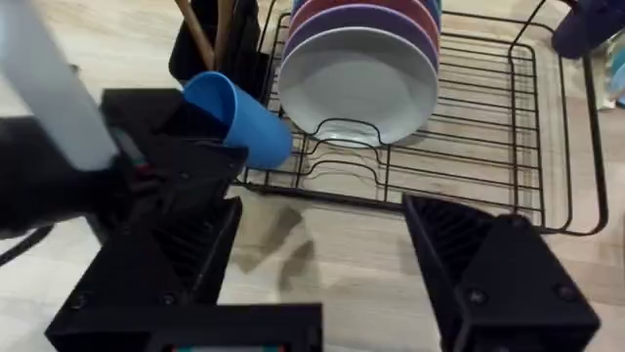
Edge to edge, the white plate at pixel <361, 82> spans 170 mm.
Between the white plate at pixel <361, 82> and the dark blue cup at pixel <586, 24>, the greater distance from the camera belongs to the dark blue cup.
